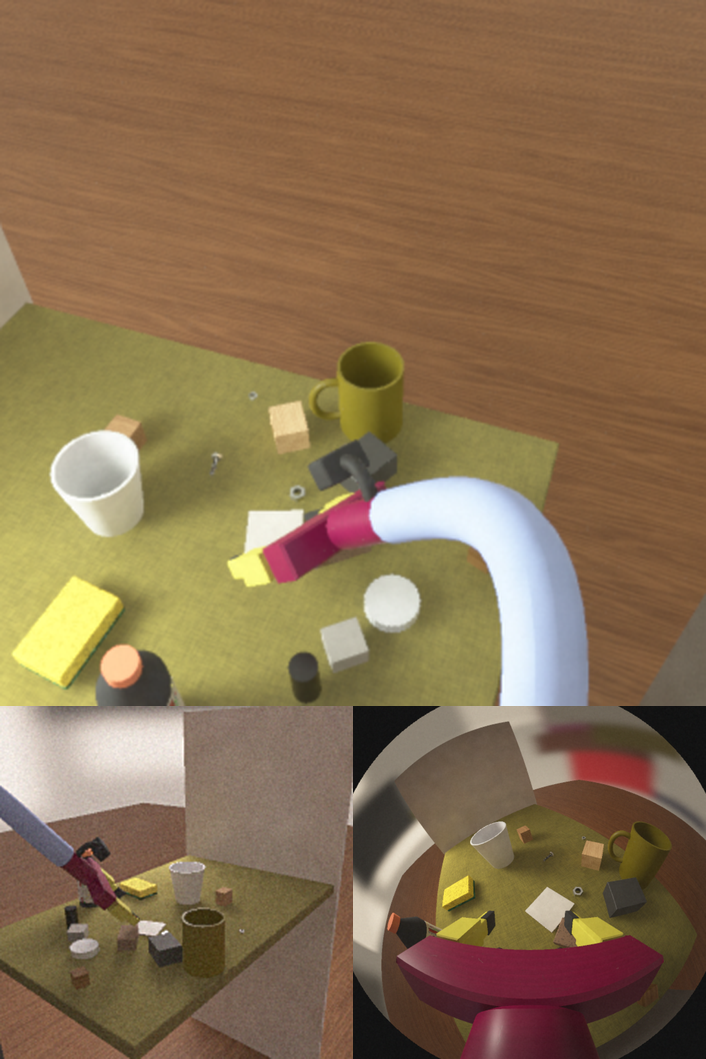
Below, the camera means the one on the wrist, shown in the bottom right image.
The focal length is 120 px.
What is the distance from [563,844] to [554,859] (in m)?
0.06

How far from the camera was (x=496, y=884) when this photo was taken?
0.27 meters

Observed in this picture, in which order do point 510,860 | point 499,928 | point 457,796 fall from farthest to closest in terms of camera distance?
point 457,796
point 510,860
point 499,928

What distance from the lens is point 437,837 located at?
440mm

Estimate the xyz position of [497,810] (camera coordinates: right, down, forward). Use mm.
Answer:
(-150, -337, 498)

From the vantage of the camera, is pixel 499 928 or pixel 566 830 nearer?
pixel 499 928

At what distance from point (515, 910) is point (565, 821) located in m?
0.33

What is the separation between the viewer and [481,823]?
1.670 ft

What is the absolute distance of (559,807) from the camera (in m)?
2.10

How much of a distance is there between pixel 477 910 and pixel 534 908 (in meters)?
0.13

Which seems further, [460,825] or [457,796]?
[460,825]

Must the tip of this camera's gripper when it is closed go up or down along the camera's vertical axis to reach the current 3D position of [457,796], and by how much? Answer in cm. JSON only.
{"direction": "up", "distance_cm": 41.1}

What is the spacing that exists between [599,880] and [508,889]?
0.612 ft

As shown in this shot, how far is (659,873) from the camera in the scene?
2.564ft

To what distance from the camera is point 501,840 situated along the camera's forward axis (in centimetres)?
24.0

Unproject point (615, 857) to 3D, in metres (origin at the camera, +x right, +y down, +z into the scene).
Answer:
(0.165, -0.048, 0.195)

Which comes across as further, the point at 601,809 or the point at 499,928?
the point at 601,809

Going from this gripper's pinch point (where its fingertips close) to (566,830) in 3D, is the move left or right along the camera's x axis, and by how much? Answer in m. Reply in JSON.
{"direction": "right", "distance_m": 0.108}

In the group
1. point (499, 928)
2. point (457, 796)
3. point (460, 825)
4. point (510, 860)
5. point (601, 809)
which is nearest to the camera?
point (499, 928)

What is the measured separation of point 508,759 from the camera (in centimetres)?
33.5

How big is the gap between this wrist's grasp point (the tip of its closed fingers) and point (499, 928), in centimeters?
8.8

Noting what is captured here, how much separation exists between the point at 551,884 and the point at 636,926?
18.0 centimetres

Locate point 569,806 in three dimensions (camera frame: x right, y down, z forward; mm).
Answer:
(785, -1513, 2039)

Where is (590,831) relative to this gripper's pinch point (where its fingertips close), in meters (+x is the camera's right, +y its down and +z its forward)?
(0.174, -0.193, 0.150)

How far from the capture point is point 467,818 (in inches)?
18.00

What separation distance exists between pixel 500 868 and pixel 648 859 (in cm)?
31.0

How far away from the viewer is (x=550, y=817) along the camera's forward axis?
40.3 cm
